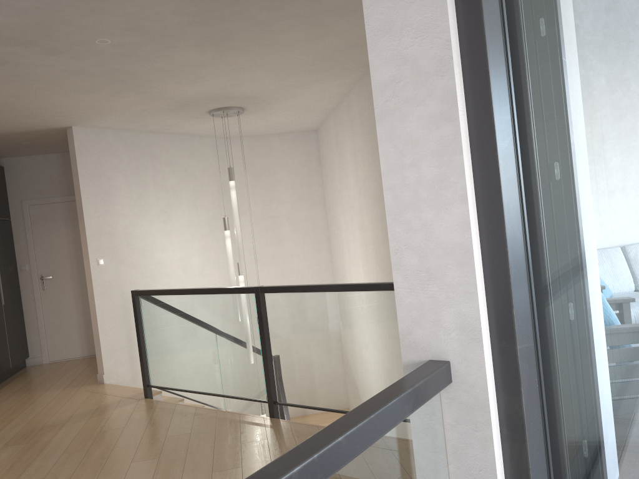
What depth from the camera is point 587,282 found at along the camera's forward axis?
121cm

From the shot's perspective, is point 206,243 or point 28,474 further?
point 206,243

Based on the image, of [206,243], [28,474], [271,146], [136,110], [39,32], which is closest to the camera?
[39,32]

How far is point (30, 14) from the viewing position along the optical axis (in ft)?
9.58

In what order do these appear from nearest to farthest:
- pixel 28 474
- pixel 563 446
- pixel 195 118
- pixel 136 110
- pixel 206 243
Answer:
pixel 563 446
pixel 28 474
pixel 136 110
pixel 195 118
pixel 206 243

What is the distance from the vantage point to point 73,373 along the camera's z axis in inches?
253

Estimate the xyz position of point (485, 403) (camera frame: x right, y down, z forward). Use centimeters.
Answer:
(36, 35, 119)

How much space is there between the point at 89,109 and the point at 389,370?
11.9ft

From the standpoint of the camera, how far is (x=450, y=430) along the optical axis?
1.25 metres

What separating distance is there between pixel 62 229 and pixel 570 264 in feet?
23.5

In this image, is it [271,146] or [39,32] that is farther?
[271,146]

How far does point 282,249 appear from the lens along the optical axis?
25.2 feet

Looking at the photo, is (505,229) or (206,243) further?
(206,243)

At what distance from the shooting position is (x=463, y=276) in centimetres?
119

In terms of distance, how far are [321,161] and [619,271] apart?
21.8 feet

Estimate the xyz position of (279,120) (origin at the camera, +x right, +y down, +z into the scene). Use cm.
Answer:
(-48, -144, 667)

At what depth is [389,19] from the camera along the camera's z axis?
48.7 inches

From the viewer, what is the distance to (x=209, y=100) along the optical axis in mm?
5287

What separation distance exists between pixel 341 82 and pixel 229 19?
2.00m

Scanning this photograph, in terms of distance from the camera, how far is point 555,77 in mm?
1205

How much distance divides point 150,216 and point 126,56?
9.51 feet

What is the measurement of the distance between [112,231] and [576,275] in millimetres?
5547

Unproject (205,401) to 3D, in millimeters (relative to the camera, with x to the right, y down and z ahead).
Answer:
(-1162, 1652, 5646)
